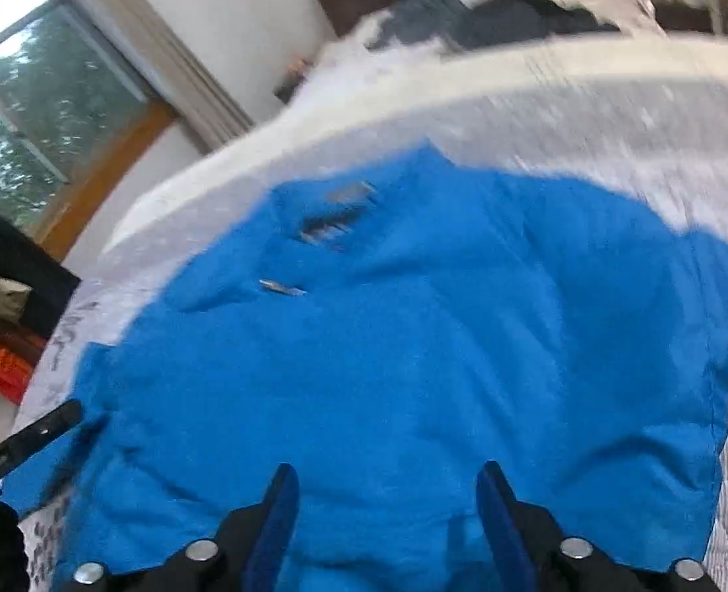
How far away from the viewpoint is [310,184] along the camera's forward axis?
0.375 metres

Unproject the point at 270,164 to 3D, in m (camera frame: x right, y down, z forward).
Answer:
(-0.124, -0.178, 0.514)

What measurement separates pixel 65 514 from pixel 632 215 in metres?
0.553

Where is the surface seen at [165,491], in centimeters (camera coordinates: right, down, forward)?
(-13.5, 12.2, 22.3)

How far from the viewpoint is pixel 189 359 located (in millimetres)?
300

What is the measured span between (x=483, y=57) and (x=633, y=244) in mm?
431

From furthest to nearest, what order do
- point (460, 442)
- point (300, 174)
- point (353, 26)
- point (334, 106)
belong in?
point (353, 26)
point (334, 106)
point (300, 174)
point (460, 442)

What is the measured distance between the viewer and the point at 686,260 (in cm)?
12.6

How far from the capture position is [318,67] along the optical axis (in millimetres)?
2131

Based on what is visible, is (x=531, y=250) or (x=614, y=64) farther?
(x=614, y=64)

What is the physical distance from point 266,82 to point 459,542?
2833mm

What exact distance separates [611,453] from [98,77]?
2.404 m

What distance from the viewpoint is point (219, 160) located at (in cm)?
68.4

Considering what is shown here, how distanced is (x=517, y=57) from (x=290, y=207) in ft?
1.127

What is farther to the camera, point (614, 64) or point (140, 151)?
point (140, 151)

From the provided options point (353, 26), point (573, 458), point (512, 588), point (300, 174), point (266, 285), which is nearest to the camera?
point (512, 588)

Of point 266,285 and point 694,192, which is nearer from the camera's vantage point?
point 694,192

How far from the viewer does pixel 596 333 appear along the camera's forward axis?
0.467 ft

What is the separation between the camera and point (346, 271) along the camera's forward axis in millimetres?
265

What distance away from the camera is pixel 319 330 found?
24.4 cm

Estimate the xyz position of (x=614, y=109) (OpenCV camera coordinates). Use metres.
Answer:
(0.205, -0.170, 0.272)

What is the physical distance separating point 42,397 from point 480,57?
2.789 ft

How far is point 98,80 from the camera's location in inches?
61.24
